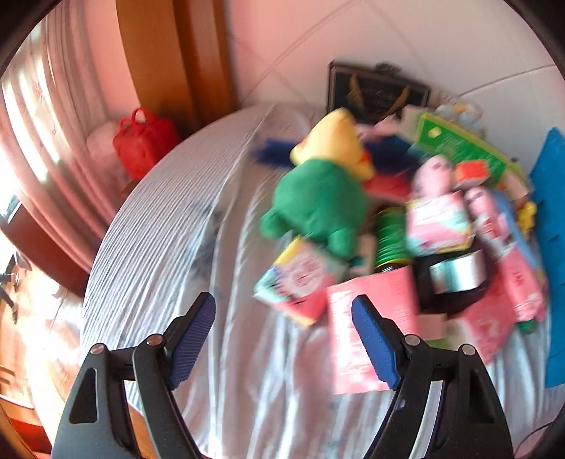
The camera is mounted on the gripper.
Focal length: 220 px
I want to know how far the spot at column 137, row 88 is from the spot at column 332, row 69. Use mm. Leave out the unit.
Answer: 738
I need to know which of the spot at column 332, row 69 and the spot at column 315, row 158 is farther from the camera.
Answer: spot at column 332, row 69
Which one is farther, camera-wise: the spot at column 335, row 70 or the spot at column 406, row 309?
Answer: spot at column 335, row 70
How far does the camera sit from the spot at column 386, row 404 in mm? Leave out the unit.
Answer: 172
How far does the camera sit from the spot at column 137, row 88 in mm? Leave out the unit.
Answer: 559
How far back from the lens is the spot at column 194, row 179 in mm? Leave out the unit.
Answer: 415
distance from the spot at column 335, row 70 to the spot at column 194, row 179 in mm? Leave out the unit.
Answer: 434
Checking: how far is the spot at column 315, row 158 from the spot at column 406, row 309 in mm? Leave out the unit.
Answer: 202
